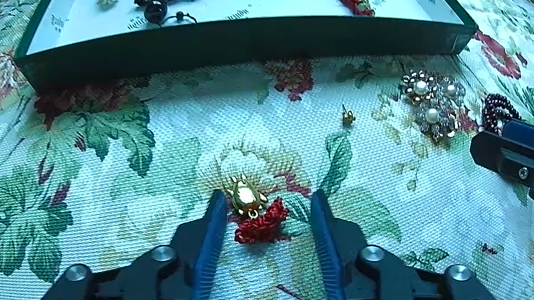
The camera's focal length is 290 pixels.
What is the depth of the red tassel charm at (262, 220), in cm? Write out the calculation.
Physical size ≈ 1.9 cm
Edge pixels: (241, 222), (285, 219)
Size in pixels = √((285 − 241)² + (222 − 219)²) = 44 px
Depth = focal length × physical size ÷ size in pixels = 290 × 1.9 ÷ 44 = 12.5 cm
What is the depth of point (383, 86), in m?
0.181
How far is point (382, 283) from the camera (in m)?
0.062
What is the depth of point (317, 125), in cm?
16.0
